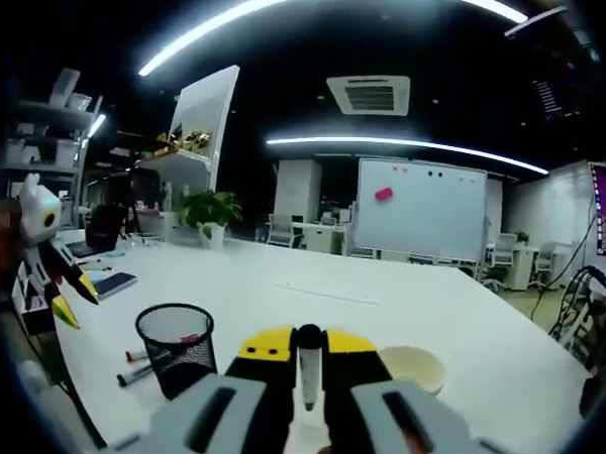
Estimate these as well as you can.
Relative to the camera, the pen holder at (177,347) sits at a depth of six inches.
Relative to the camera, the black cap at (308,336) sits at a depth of four inches.
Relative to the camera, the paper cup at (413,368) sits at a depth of six inches.
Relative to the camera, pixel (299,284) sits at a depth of twenty-five inches.
